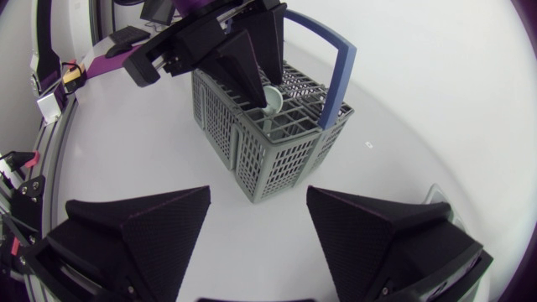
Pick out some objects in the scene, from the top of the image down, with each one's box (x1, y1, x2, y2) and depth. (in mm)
black monitor: [140, 0, 175, 25]; 713 mm
gray plastic cutlery basket: [192, 10, 356, 203]; 169 mm
black keyboard: [109, 25, 150, 44]; 697 mm

